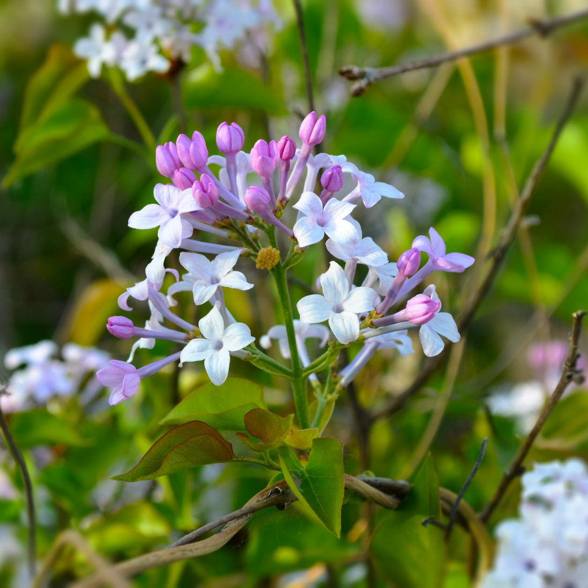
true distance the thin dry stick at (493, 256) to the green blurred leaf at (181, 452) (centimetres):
14
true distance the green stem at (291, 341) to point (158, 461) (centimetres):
4
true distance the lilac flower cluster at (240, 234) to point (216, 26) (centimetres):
14
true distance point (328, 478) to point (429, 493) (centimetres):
4
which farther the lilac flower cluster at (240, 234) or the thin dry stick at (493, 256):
thin dry stick
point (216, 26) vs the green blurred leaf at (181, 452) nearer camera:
green blurred leaf at (181, 452)
